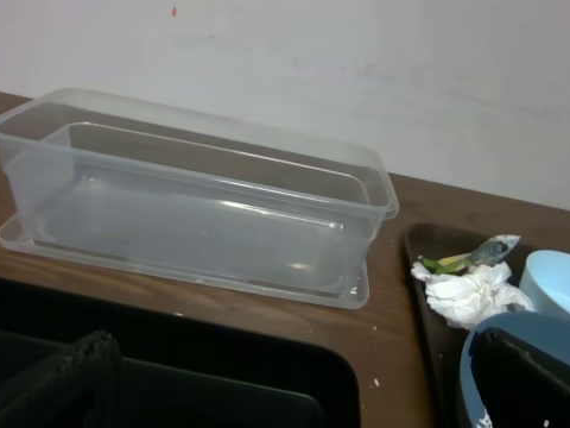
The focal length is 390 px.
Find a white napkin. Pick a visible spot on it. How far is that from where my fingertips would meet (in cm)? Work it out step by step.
Where the fingertips would meet: at (289, 351), depth ~ 9.5 cm
White napkin: at (469, 297), depth ~ 34.8 cm
Ahead = object depth - fingertip depth = 34.8 - 9.5 = 25.3 cm
Right of the fingertips ~ 16.0 cm
Down from the fingertips ~ 4.1 cm
Distance = sqrt(ahead**2 + right**2 + down**2) = sqrt(25.3**2 + 16.0**2 + 4.1**2) = 30.2 cm
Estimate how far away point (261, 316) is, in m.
0.318
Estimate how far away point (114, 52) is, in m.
0.558
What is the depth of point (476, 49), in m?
0.522
